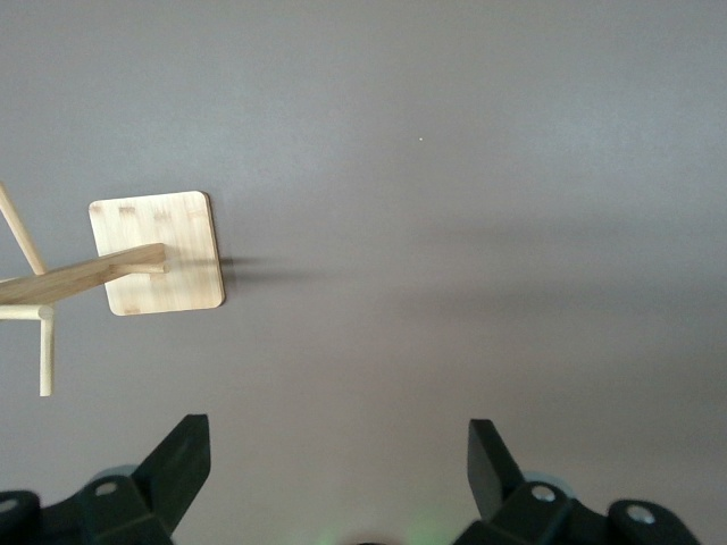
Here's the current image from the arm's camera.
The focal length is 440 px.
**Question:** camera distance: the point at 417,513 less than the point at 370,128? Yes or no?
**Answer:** No

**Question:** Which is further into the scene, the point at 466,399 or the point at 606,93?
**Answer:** The point at 466,399

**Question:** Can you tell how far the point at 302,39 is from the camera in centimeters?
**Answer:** 55.0cm

